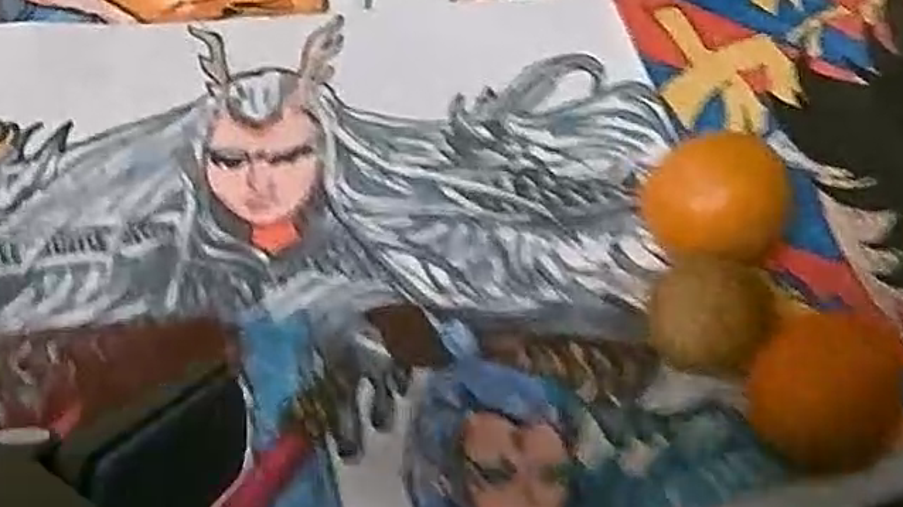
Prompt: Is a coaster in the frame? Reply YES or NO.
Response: NO

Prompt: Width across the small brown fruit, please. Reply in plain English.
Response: Width-wise, the small brown fruit comes in at 0.027 meters.

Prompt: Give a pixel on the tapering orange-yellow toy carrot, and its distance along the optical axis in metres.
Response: No tapering orange-yellow toy carrot in view, so I can't say.

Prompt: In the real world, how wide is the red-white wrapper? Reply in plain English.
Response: I'd need a view that shows the red-white wrapper, and this one doesn't.

